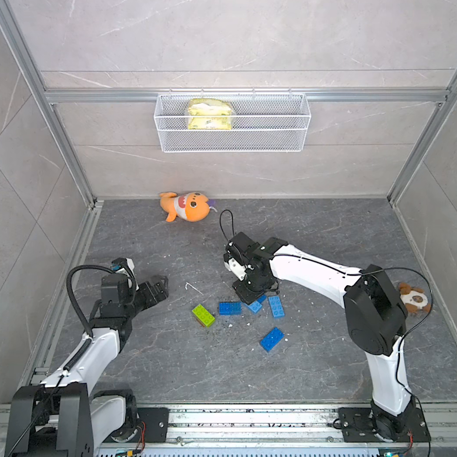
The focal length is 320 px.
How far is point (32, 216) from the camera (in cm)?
91.8
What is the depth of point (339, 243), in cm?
109.9
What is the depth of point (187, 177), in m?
1.196
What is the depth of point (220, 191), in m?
1.252
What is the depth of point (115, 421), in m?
0.610
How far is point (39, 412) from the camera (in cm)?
44.8
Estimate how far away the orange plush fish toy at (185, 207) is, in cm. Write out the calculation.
Actual size ≈ 17.9 cm
Endpoints: (161, 207), (209, 207)
Size in the image = 209 − 161 = 48 px
Distance = focal length × actual size / size in the image = 320 × 17.9 / 48 = 119.3 cm
